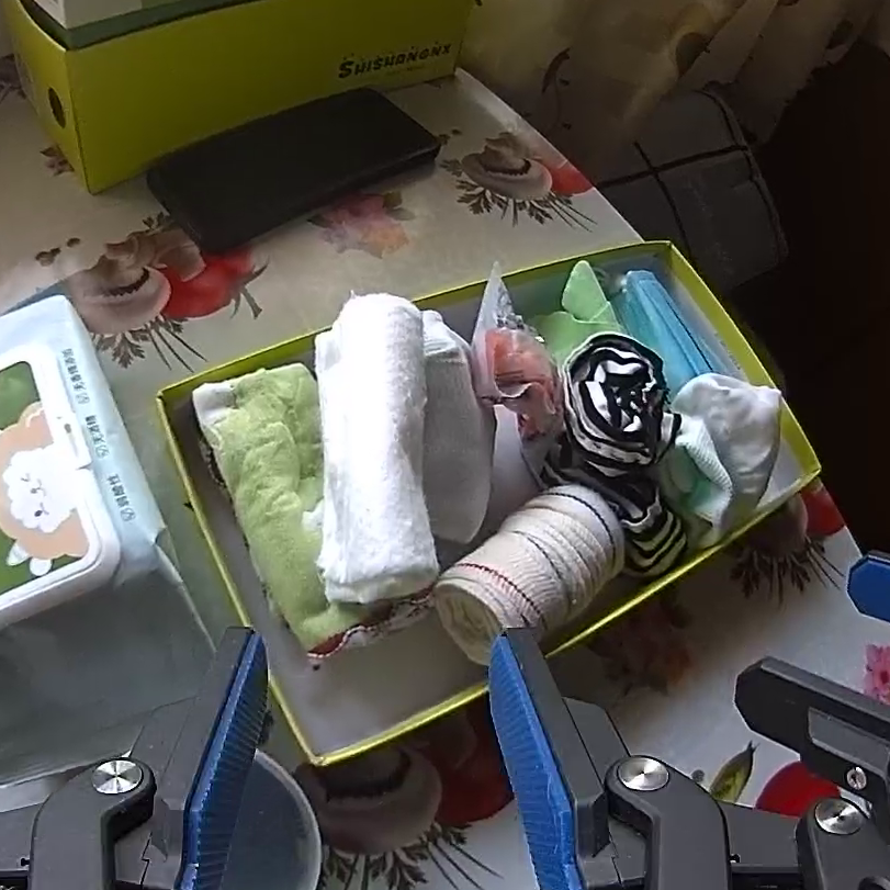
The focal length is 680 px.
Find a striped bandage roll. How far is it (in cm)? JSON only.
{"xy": [537, 558], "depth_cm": 23.4}
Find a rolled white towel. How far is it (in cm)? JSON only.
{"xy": [378, 452], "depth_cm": 21.1}
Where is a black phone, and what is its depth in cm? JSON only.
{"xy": [295, 178], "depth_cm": 34.7}
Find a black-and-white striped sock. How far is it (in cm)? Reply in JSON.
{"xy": [619, 408], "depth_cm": 25.4}
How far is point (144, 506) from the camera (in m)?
0.211
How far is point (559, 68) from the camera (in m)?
0.464
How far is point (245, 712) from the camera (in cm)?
10.5
